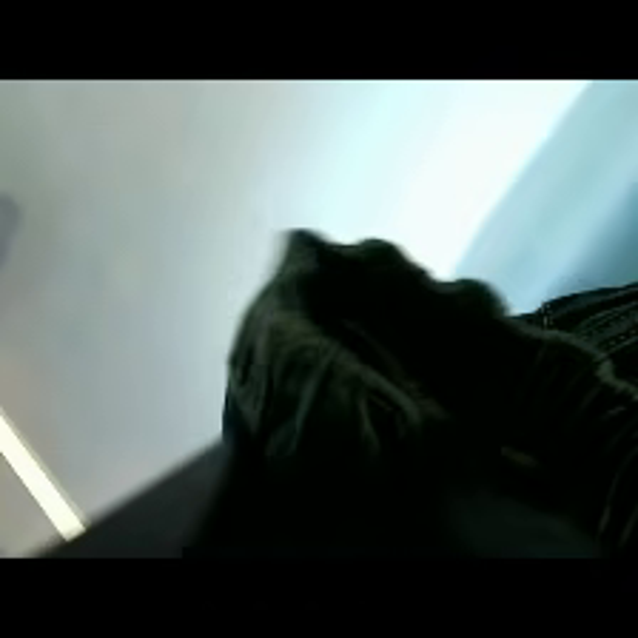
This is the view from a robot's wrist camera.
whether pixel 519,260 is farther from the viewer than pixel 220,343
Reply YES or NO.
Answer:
NO.
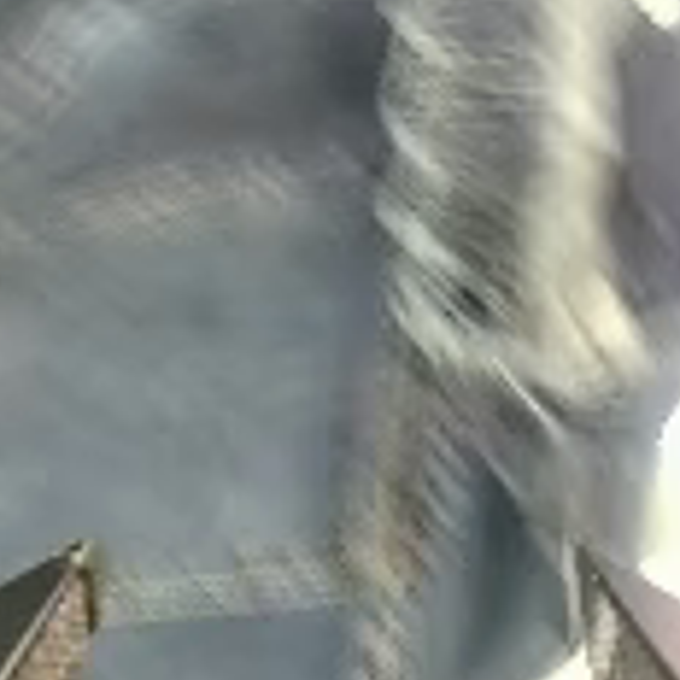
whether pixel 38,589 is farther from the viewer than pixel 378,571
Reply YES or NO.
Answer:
NO.
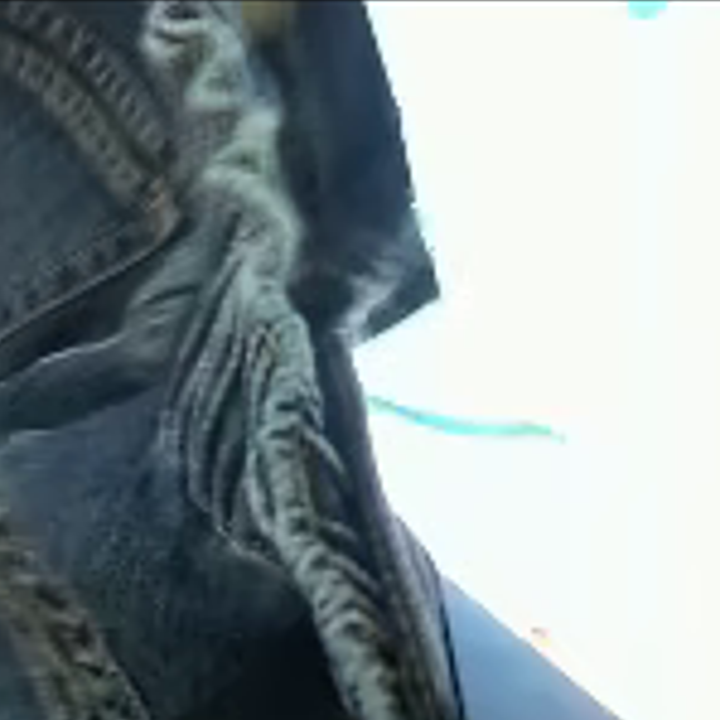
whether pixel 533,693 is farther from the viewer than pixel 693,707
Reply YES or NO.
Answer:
NO.
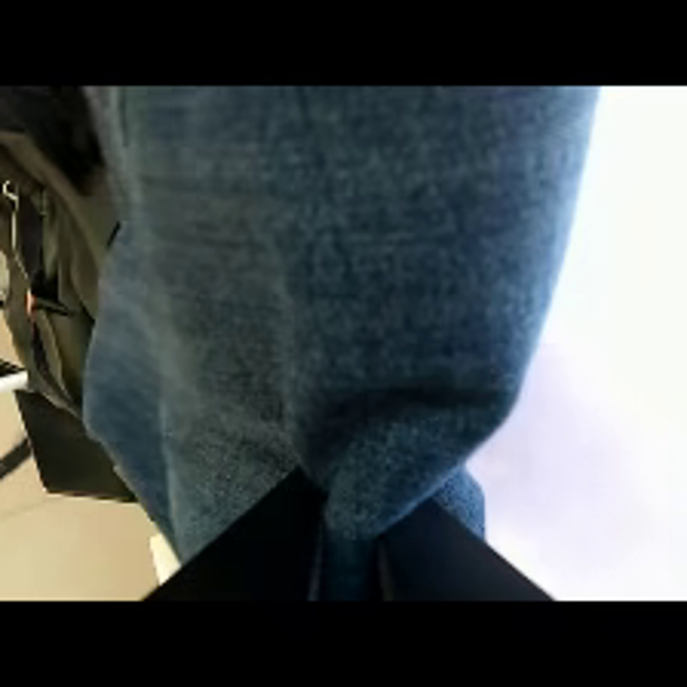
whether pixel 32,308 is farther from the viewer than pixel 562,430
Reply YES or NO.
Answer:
YES.
